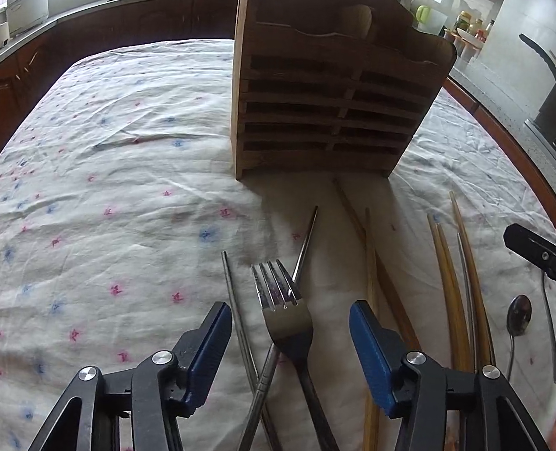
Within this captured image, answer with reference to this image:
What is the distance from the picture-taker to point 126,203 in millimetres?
171

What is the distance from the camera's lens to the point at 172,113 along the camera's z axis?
24.1cm

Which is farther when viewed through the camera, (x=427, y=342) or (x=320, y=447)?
(x=427, y=342)

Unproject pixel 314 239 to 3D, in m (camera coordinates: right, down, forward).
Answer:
(0.024, 0.009, 0.177)

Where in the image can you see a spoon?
(518,313)

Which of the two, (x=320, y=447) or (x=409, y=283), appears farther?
(x=409, y=283)

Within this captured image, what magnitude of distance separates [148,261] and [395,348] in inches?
5.49

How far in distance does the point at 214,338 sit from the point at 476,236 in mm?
245

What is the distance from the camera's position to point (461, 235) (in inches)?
7.94

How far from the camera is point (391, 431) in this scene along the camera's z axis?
4.26 inches

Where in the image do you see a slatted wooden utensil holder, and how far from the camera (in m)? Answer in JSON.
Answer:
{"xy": [332, 103], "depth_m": 0.160}

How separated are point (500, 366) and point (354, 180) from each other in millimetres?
201

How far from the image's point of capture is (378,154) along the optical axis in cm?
20.8

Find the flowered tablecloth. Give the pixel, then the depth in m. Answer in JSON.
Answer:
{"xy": [103, 222], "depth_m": 0.159}

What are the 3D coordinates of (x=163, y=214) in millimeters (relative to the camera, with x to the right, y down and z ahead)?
(-76, -8, 169)

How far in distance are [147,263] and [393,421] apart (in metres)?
0.172

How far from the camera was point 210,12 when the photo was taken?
0.905 metres

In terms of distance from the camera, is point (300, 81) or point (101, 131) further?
point (101, 131)

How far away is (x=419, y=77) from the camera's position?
0.147 meters

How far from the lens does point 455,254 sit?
19.1 cm

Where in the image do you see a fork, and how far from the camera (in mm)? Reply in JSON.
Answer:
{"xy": [283, 299], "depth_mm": 139}
